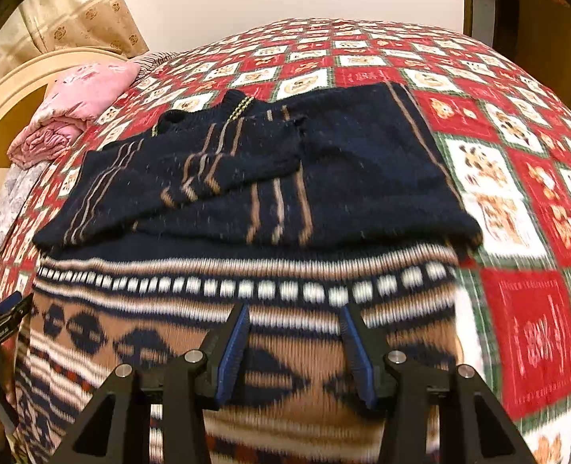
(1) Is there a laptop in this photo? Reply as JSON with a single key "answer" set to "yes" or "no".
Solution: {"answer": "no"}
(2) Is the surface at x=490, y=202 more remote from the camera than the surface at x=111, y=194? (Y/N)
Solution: N
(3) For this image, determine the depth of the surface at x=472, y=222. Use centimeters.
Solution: 11.2cm
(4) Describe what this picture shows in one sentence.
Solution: Black gripper fingers reach toward a folded navy and brown patterned knit lying on a red, white and green patterned cover, with folded pink fabric off to the left.
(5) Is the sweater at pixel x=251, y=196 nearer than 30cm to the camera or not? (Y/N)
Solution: Y
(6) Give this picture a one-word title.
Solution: Knitwear
